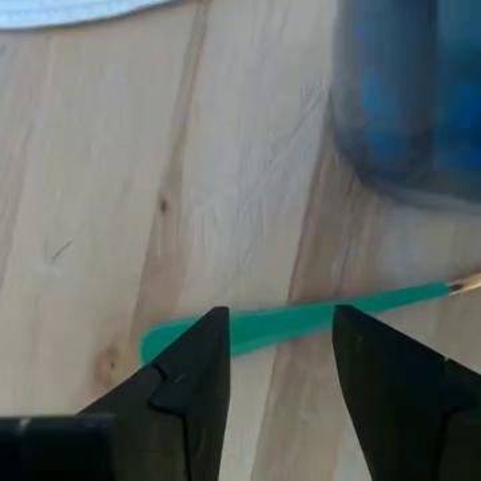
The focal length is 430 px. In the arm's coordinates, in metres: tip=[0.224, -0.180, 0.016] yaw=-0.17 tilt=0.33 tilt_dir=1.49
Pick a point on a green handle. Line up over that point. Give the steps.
Green handle: pixel (263, 328)
Going straight down, the gripper lands at: (274, 305)
Offset right in the picture ~ -0.003 m
Offset up in the picture ~ -0.007 m
Picture right, in the arm's axes = (cos(yaw), sin(yaw)) = (cos(-0.17), sin(-0.17)) = (0.986, -0.169)
Picture up, in the arm's axes = (-sin(yaw), cos(yaw)) = (0.169, 0.986)
Move = offset right * picture right + offset up * picture up = -0.003 * (0.986, -0.169) + (-0.007) * (0.169, 0.986) = (-0.004, -0.006) m
Target = tip + move = (0.224, -0.180) + (-0.004, -0.006) = (0.220, -0.186) m
Length of the move = sqrt((-0.004)**2 + (-0.006)**2) = 0.007 m
Lined up before moving (within 0.02 m)? 0.007 < 0.02, so yes
